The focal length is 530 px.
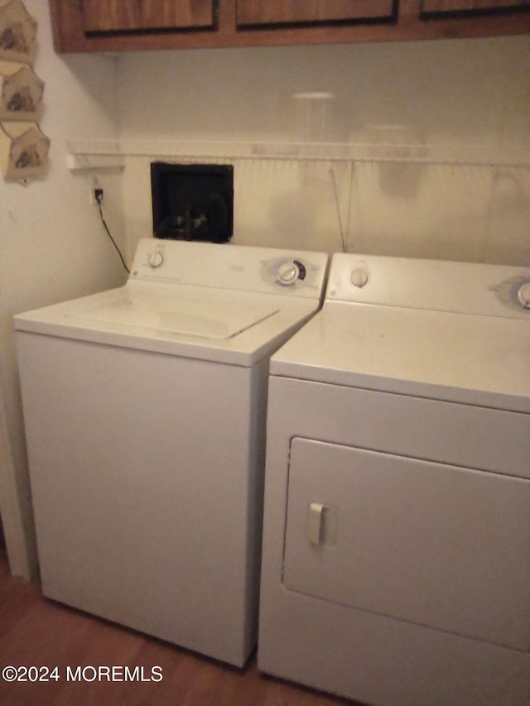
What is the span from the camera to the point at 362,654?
131 cm

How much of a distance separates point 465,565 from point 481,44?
4.70ft

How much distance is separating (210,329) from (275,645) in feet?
2.75

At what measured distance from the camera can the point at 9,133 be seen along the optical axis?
4.87 ft

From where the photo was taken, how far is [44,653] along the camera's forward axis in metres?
1.51

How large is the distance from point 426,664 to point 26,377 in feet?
4.12

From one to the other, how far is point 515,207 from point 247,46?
0.92 metres

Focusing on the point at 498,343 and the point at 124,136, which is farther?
the point at 124,136

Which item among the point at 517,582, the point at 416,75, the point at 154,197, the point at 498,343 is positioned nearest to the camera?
the point at 517,582

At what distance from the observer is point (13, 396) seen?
1613 mm

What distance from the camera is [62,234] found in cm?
176

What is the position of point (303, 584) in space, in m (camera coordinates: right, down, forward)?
(0.09, 0.57, 1.31)

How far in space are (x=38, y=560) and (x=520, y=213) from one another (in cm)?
190

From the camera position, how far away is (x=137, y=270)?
1.85 metres

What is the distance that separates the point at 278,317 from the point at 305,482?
0.49 m

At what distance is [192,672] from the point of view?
1465 millimetres

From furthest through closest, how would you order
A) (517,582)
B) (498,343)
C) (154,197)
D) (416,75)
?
(154,197), (416,75), (498,343), (517,582)

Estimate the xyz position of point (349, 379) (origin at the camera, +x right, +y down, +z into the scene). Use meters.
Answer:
(0.18, 0.06, 1.13)

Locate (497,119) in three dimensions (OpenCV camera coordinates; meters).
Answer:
(0.69, -0.69, 1.59)

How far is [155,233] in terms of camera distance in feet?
6.66

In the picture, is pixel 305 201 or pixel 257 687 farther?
pixel 305 201

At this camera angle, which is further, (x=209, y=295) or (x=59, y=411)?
(x=209, y=295)

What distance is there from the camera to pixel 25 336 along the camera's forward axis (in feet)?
4.74
